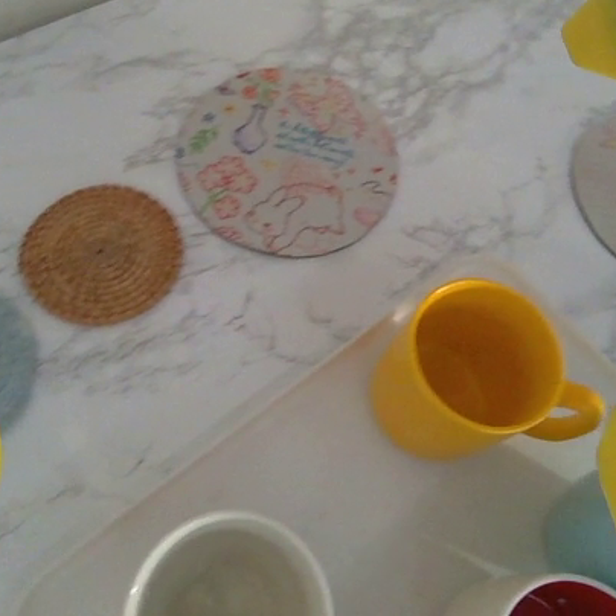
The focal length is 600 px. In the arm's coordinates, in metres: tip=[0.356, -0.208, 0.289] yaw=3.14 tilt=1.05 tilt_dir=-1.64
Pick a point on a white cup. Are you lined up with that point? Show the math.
White cup: pixel (229, 578)
Where the gripper would land if lowered vertically: (246, 535)
Offset right in the image ≈ -0.005 m
Offset up in the image ≈ -0.015 m
Image right, in the arm's axes = (cos(yaw), sin(yaw)) = (cos(3.14), sin(3.14)) = (-1.000, 0.002)
Image up, in the arm's axes = (-sin(yaw), cos(yaw)) = (-0.002, -1.000)
Move = offset right × image right + offset up × image up = -0.005 × (-1.000, 0.002) + (-0.015) × (-0.002, -1.000) = (0.005, 0.015) m
Goal = tip + move = (0.356, -0.208) + (0.005, 0.015) = (0.361, -0.193) m
Distance to move = √(0.005² + 0.015²) = 0.016 m
Lined up (within 0.02 m)? 0.016 < 0.02, so yes
